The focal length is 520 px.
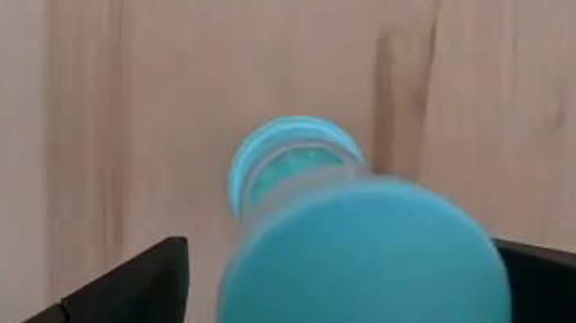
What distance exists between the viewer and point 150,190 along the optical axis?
0.17 m

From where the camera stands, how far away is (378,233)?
0.07 m

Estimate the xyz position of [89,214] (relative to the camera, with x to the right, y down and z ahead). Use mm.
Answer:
(-64, 17, 167)

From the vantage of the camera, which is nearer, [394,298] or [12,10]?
[394,298]

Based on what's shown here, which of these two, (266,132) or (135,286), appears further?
(266,132)

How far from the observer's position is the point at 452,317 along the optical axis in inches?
2.73

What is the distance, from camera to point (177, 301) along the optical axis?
0.10 meters

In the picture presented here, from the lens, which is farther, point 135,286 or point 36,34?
point 36,34

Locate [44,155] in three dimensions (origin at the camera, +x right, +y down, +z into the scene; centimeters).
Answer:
(-7.7, -0.2, 16.3)

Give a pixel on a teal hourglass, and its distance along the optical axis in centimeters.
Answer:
(359,309), 6.7 centimeters

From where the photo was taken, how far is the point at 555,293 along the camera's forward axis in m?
0.07

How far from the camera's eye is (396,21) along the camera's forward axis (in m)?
0.16

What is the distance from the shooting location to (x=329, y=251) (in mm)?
66

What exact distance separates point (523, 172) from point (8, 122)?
0.17 meters

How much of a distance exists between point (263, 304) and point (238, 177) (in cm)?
9.6

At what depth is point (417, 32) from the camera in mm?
164

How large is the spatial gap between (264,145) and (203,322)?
65 millimetres

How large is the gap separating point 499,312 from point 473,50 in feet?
0.37
